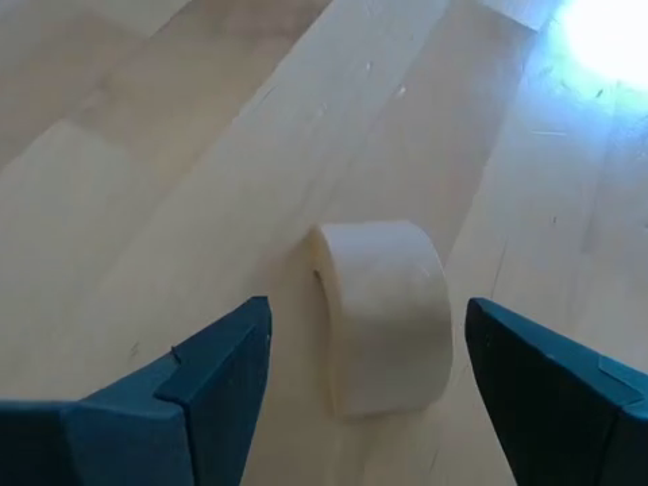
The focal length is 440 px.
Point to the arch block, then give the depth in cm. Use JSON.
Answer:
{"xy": [382, 315], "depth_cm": 12.2}

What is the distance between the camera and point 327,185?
0.17 meters

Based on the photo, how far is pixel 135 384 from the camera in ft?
0.21

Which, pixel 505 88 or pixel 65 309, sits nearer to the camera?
pixel 65 309

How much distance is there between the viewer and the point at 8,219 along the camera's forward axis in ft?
0.46

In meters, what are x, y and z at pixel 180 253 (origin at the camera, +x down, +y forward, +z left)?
(0.003, 0.146, 0.048)

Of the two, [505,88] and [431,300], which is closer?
[431,300]

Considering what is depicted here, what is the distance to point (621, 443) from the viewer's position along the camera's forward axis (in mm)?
55

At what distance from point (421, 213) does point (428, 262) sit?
46 mm

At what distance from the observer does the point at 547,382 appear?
0.231 feet

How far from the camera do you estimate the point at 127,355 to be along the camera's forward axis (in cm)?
12.8

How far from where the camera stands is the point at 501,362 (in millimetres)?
85

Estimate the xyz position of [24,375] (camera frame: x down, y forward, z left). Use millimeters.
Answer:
(37, 120, 83)

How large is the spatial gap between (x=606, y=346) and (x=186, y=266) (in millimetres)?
156

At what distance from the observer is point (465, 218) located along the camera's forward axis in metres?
0.18

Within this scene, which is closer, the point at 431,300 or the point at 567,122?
the point at 431,300

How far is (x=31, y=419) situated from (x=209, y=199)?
12.7 cm

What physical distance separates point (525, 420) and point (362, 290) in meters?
0.06
